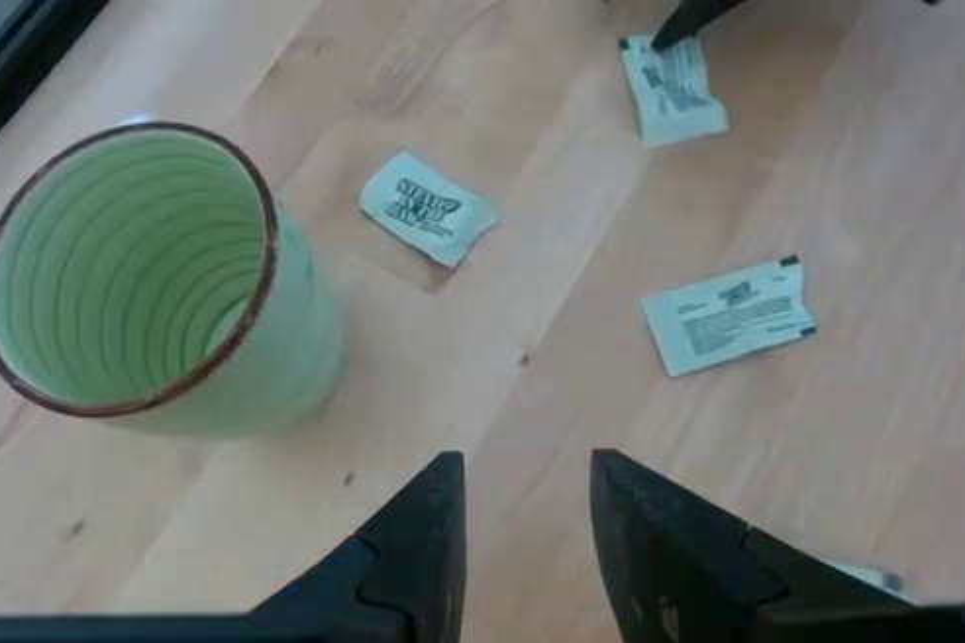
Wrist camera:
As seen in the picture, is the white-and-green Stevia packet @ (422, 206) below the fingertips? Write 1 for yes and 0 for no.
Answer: 0.
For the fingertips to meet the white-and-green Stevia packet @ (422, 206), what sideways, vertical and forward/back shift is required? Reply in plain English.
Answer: The fingertips will meet the white-and-green Stevia packet @ (422, 206) after a gripper-frame move of 29 millimetres to the left, 23 millimetres up and 189 millimetres forward.
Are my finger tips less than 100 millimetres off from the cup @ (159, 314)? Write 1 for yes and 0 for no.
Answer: 0
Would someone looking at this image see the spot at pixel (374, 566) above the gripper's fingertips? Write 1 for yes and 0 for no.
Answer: 0.
